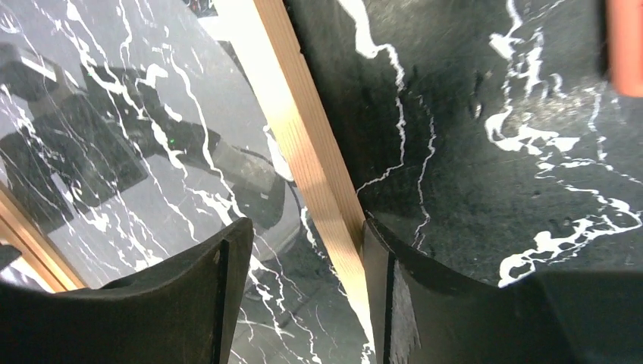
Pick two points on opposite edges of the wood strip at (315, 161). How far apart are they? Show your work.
Physical size ≈ 2.1 cm
Edges: (292, 172), (339, 151)
Size in the image = √((339 - 292)² + (172 - 151)²) = 51 px
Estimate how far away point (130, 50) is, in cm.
16.3
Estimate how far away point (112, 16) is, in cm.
15.6
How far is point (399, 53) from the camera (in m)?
0.122
